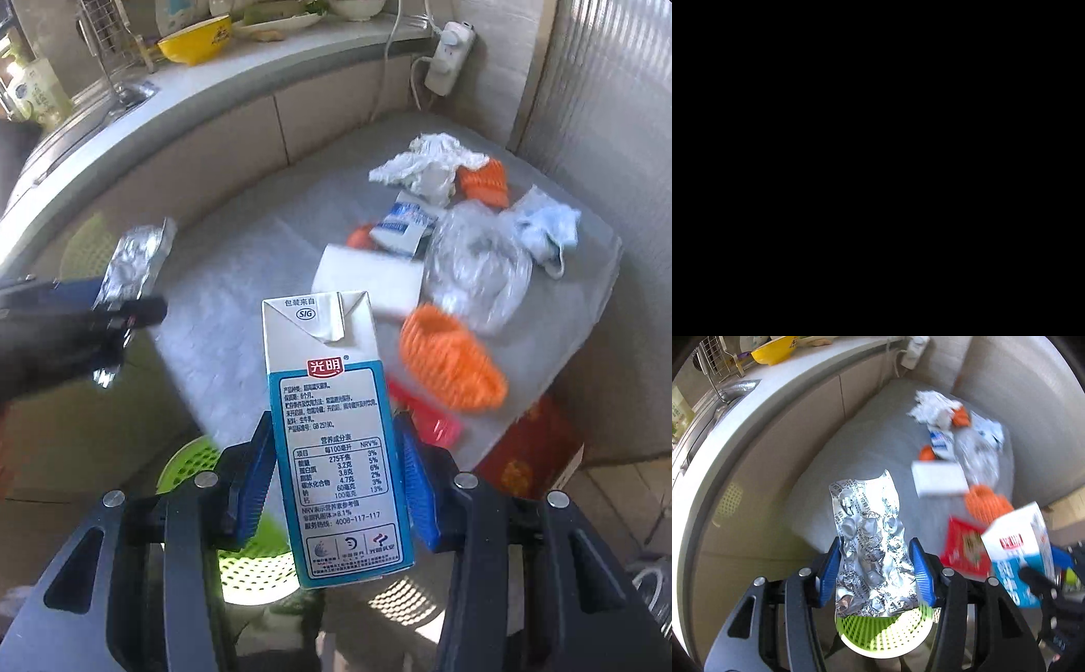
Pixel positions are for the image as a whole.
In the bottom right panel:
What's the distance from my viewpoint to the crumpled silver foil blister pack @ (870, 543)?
about 0.097 m
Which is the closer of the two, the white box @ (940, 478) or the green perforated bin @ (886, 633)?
the white box
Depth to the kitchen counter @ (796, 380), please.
about 0.176 m
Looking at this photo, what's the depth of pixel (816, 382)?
about 0.222 m
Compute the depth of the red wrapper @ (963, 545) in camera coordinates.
about 0.235 m
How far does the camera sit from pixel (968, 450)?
about 0.268 m
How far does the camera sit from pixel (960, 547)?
about 0.233 m
